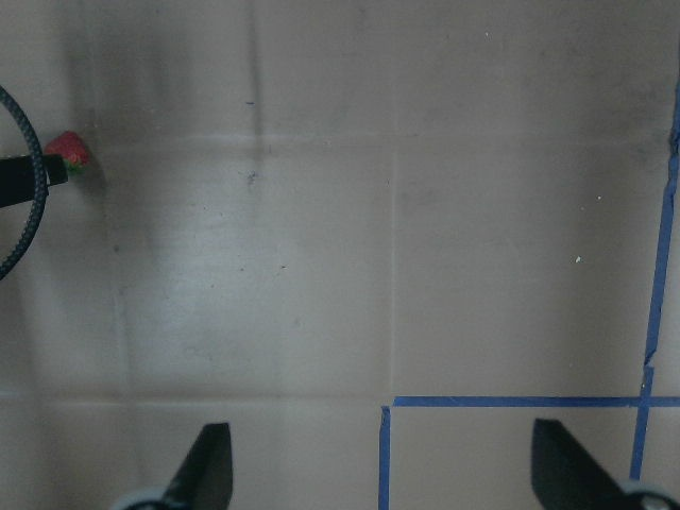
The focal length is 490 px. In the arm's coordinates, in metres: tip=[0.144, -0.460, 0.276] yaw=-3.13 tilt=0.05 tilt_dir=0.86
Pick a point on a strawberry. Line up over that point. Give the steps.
Strawberry: pixel (67, 143)
Going straight down, the gripper lands at: (368, 277)
Offset right in the picture ≈ -0.250 m
Offset up in the picture ≈ 0.122 m
Picture right, in the arm's axes = (cos(yaw), sin(yaw)) = (cos(-3.13), sin(-3.13)) = (-1.000, -0.012)
Picture up, in the arm's axes = (-sin(yaw), cos(yaw)) = (0.012, -1.000)
Move = offset right · picture right + offset up · picture up = -0.250 · (-1.000, -0.012) + 0.122 · (0.012, -1.000) = (0.251, -0.119) m
New position = tip + move = (0.144, -0.460) + (0.251, -0.119) = (0.395, -0.579) m
Length of the move = √(0.251² + (-0.119)²) = 0.278 m
Lined up before the move (within 0.02 m)? 0.278 ≥ 0.02, so no
